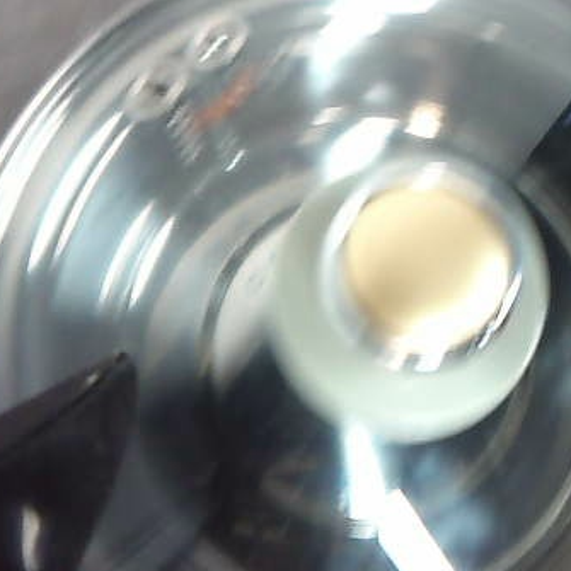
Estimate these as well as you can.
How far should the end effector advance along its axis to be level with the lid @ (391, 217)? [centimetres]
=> 5 centimetres.
